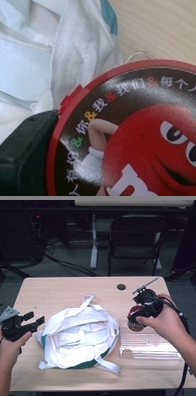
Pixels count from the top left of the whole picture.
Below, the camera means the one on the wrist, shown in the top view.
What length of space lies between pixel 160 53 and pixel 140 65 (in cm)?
24.9

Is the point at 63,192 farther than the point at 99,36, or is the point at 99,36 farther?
the point at 99,36

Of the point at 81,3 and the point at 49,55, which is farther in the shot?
the point at 49,55

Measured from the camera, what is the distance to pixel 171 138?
0.074m

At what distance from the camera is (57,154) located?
77 mm

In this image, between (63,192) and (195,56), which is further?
(195,56)

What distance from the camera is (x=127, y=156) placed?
75mm

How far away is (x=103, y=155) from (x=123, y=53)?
248 mm

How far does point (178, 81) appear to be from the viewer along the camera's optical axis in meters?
0.075

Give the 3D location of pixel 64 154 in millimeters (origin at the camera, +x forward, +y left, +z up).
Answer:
(77, 9, -15)

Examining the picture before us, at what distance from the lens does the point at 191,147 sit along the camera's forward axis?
0.240 feet

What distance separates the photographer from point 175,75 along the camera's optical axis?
0.075 metres

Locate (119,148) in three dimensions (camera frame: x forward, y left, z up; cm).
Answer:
(7.5, -0.6, -1.3)

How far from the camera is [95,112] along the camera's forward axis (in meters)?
0.077

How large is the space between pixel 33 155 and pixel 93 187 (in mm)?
17

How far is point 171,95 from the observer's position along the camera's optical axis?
0.245 feet

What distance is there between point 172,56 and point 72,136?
0.848 ft

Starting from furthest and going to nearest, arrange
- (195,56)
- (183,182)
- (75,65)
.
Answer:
(195,56) > (75,65) > (183,182)

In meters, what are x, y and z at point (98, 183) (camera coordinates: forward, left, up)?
(0.075, 0.000, -0.022)

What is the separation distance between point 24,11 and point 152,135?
0.906 ft

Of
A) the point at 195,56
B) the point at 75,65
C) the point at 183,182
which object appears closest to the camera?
the point at 183,182

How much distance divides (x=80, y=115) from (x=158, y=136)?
21 mm

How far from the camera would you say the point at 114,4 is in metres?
0.332
